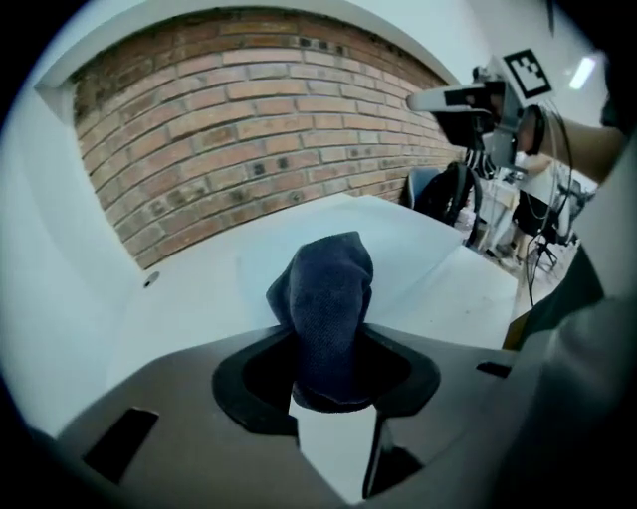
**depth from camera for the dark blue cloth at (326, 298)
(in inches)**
roughly 3.5 in

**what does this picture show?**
a wide-angle view of a gripper holding a dark blue cloth above a white table, with a brick wall behind it.

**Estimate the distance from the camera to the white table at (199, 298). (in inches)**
roughly 9.3 in

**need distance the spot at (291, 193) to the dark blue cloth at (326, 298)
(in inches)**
roughly 18.6 in

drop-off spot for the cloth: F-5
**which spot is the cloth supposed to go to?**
the cloth should go to spot F-5.

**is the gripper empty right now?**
no, it's holding something.

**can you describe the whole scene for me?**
a gripper with black-tipped jaws is holding a dark blue cloth over a white table. behind it is a brick wall set into a white surround. over on the right there's a person's arm, another device with a black-and-white square marker, a dark backpack and some cables.

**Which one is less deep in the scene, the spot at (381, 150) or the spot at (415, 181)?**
the spot at (381, 150)

